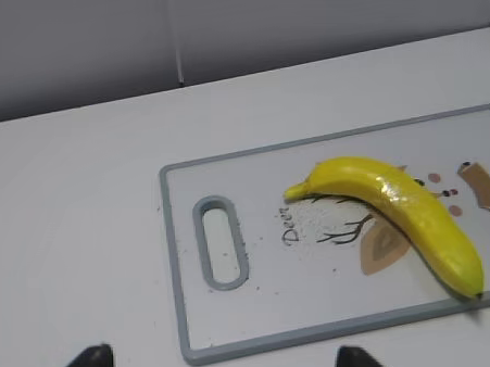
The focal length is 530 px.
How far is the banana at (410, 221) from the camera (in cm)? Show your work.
Real size ≈ 15.9 cm
Opposite edges: (314, 169), (481, 259)
Size in the image = √((481 − 314)² + (259 − 169)²) = 190 px
Distance = focal length × real size ÷ size in the image = 530 × 15.9 ÷ 190 = 44.4 cm
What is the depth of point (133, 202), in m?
0.528
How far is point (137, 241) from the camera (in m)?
0.495
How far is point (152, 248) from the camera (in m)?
0.488
